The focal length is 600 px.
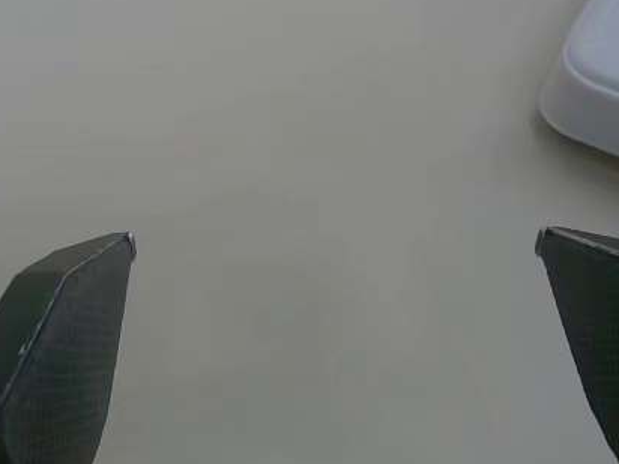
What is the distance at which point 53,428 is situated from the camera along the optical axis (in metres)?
0.065

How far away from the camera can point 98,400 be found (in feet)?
0.259

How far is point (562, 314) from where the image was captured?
0.322ft

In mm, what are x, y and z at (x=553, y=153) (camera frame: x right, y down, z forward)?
(81, -26, 202)

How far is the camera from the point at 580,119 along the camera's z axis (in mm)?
186

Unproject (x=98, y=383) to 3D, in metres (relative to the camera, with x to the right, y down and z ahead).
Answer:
(-0.029, 0.021, 0.080)

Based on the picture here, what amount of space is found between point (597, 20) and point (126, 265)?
0.558 ft

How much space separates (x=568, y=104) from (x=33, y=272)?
6.59 inches

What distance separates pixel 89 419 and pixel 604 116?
0.170 m

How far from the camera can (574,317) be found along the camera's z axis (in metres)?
0.093

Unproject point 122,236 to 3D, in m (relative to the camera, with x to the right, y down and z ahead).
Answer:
(-0.031, 0.001, 0.096)

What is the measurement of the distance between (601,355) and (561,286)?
15 millimetres

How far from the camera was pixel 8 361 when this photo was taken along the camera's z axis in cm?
6.0

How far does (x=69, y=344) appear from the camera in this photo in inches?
2.75

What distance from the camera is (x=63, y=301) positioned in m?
0.070

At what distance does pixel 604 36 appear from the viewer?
186mm
